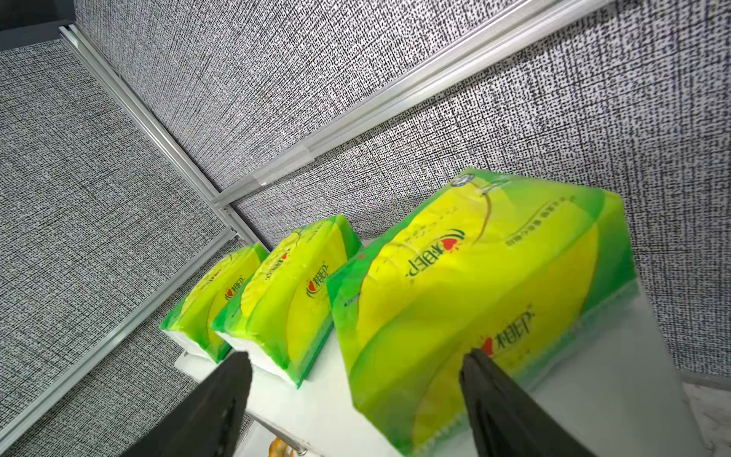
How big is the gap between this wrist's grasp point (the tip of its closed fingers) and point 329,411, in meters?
0.112

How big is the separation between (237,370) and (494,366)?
0.086 metres

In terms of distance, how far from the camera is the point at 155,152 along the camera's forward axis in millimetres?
689

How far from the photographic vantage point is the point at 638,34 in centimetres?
20.3

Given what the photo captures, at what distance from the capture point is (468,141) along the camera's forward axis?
323mm

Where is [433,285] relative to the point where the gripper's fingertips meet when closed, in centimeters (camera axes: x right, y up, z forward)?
(3.6, 2.3, 2.5)

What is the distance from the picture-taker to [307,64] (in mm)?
368

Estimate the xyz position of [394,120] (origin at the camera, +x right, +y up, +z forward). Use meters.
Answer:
(0.053, 0.131, 0.356)

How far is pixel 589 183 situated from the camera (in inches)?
11.26

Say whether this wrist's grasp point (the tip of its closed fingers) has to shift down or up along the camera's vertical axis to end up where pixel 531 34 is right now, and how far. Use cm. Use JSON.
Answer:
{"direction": "up", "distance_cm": 18.9}

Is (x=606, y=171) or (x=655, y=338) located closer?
(x=655, y=338)

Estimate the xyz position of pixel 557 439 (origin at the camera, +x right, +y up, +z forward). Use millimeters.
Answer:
(47, -47, 59)

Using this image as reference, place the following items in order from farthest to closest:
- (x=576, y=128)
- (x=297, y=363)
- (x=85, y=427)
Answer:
1. (x=85, y=427)
2. (x=576, y=128)
3. (x=297, y=363)

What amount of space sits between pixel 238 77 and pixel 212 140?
0.229 m

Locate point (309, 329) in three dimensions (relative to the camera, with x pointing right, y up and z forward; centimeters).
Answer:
(-3.9, -8.4, 21.4)

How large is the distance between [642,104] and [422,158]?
215 millimetres

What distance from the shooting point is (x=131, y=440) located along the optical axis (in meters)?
0.590

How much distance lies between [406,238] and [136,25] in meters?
0.670

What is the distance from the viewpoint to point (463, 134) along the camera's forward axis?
321 millimetres

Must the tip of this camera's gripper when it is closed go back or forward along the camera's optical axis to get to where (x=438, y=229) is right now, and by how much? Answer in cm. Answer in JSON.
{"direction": "forward", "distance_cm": 4.9}

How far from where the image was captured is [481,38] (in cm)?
22.3

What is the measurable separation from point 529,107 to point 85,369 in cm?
88.7

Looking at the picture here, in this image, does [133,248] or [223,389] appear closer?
[223,389]

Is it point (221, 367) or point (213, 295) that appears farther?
point (213, 295)

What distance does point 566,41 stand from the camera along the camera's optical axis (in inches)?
8.84

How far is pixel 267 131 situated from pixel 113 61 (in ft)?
1.507

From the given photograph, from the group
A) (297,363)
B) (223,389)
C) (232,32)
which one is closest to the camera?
(223,389)
